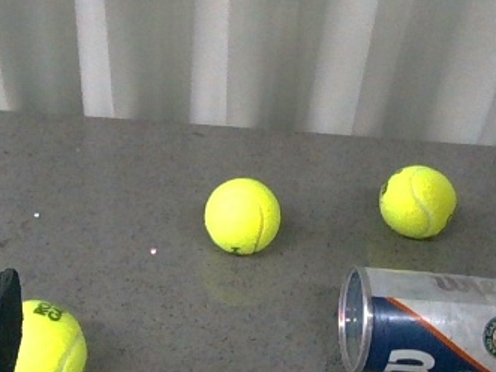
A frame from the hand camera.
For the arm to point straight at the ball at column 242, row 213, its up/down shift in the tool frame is 21.5 cm down.
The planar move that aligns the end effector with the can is 12.8 cm right and 21.4 cm down.
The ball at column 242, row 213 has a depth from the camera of 50.6 cm.
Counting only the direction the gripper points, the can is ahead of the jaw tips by 20.9 cm.
